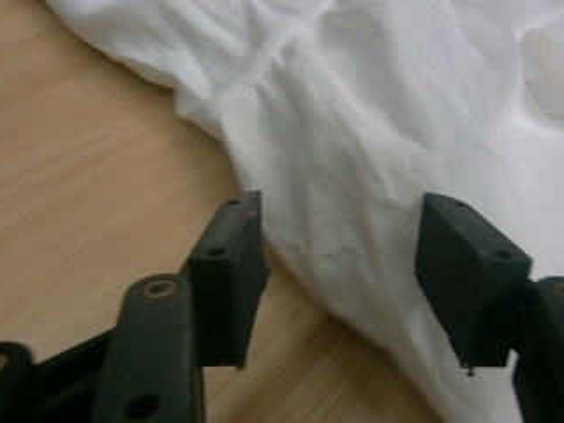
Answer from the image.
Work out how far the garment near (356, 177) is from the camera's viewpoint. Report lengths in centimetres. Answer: 12.2 centimetres
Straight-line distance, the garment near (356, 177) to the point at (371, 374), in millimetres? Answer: 72 millimetres
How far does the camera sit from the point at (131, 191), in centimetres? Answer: 17.3 centimetres
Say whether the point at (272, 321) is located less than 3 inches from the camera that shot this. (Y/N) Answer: N
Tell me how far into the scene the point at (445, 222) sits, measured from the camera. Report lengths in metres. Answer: 0.086 metres
